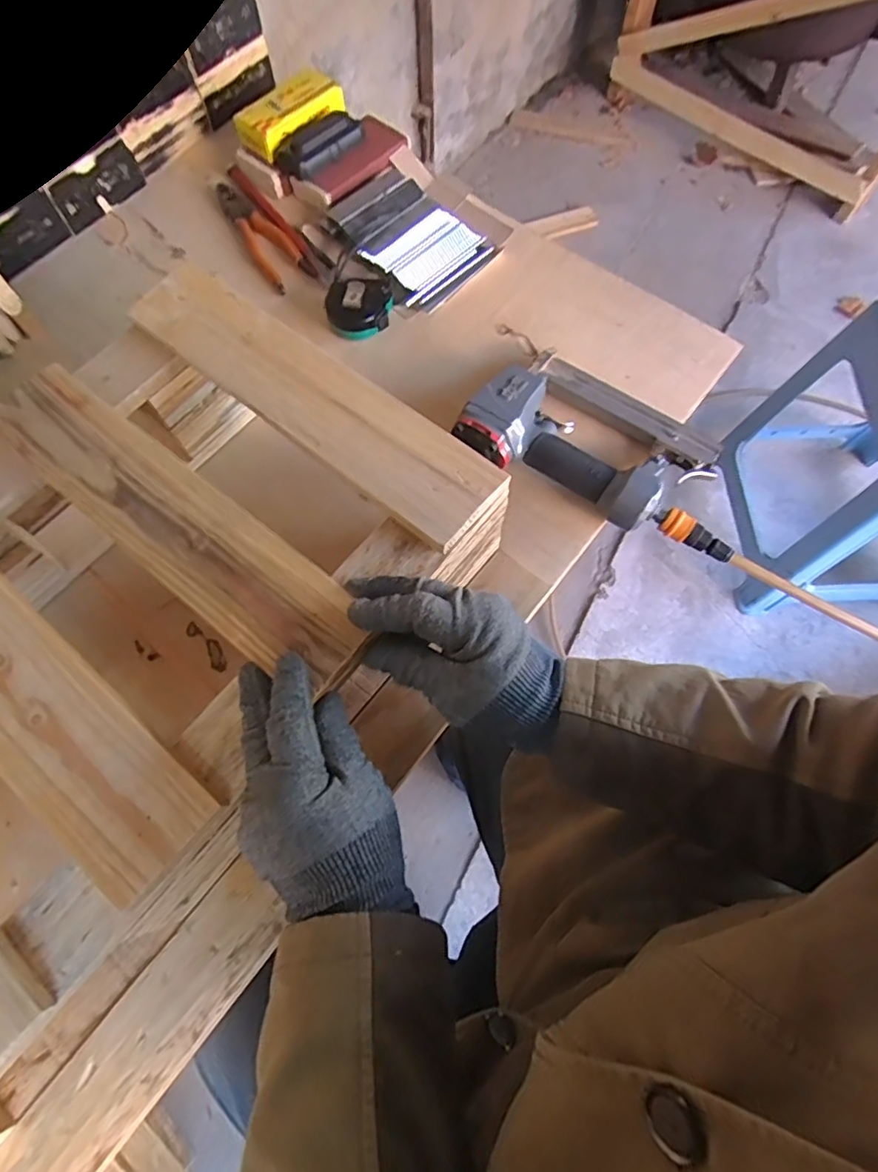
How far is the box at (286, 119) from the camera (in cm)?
68.8
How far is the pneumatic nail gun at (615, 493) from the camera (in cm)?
54.6
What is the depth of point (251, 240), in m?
0.670
